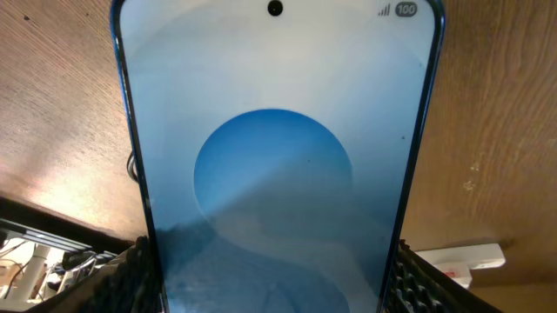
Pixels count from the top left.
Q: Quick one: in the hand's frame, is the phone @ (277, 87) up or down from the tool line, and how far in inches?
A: A correction of 2.3 in up.
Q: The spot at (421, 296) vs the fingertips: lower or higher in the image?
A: The spot at (421, 296) is lower in the image.
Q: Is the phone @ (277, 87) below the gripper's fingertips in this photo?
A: No.
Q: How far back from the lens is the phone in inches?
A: Roughly 2.7 in from the viewpoint.
